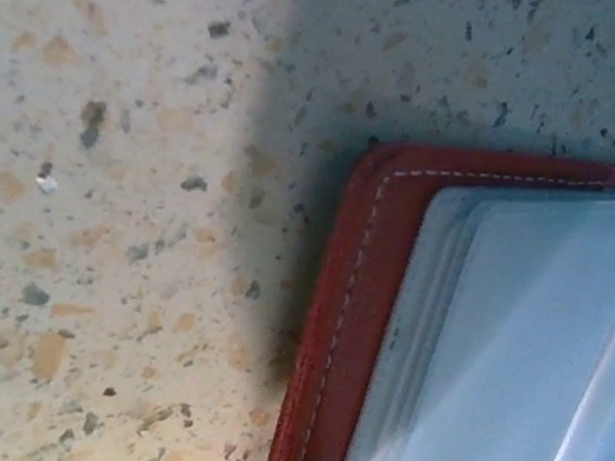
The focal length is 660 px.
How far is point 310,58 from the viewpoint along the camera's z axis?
0.237 ft

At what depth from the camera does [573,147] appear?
110 millimetres

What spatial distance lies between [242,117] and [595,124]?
2.72 inches

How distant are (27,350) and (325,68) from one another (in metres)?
0.043

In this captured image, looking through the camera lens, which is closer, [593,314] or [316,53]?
[316,53]

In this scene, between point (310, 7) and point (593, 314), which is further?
point (593, 314)

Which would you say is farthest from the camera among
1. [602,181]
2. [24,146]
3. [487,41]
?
[602,181]

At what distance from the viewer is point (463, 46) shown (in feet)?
0.279

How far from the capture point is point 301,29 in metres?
0.070

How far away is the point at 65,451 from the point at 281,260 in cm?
3.3

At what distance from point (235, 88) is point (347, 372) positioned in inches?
1.56

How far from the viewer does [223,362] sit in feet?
0.271

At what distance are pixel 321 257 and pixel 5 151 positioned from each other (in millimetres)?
41

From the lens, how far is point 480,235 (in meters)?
0.089

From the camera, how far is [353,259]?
0.263 feet

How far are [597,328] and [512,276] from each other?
3.7 centimetres

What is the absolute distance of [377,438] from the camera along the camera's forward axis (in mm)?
94

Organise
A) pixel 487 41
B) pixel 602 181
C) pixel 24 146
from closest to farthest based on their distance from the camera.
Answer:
pixel 24 146 → pixel 487 41 → pixel 602 181

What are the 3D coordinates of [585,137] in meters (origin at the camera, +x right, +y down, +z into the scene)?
(0.047, -0.016, 0.111)

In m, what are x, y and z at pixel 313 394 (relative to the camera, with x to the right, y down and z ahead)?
(0.001, 0.021, 0.085)

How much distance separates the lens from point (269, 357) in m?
0.087

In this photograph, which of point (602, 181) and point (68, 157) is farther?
point (602, 181)

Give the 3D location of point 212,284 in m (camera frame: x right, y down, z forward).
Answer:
(-0.011, 0.006, 0.077)
